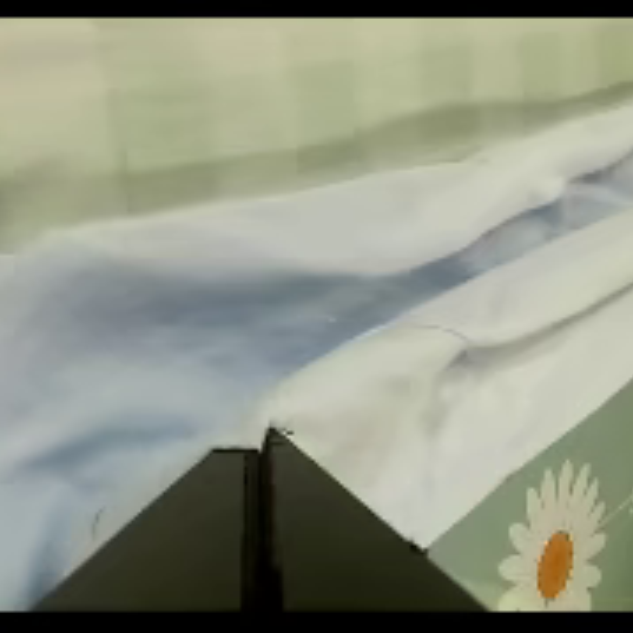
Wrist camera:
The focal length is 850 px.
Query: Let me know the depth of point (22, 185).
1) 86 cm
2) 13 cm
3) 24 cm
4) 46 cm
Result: 3) 24 cm
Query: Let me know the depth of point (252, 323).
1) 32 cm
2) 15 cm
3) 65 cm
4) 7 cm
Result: 1) 32 cm
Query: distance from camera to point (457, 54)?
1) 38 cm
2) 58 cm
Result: 1) 38 cm
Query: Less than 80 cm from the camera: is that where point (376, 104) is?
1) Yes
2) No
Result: 1) Yes
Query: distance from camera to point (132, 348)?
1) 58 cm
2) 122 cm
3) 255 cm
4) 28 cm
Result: 4) 28 cm
